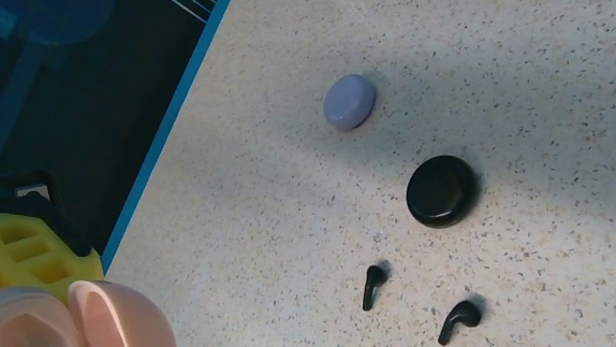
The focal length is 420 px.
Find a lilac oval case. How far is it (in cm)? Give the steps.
Position in the image: (350, 101)
Edge pixels: (336, 127), (362, 77)
Apparent size = sqrt((362 - 336)^2 + (127 - 77)^2) = 56 px
Real size ≈ 4.8 cm
Distance from the camera = focal length * real size / apparent size = 420 * 4.8 / 56 = 36.0 cm
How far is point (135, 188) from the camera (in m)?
0.694
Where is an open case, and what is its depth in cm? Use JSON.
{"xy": [75, 342], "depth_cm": 10.9}
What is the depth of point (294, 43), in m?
0.477
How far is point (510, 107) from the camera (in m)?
0.276
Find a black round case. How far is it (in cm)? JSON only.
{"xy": [441, 190], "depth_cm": 26.9}
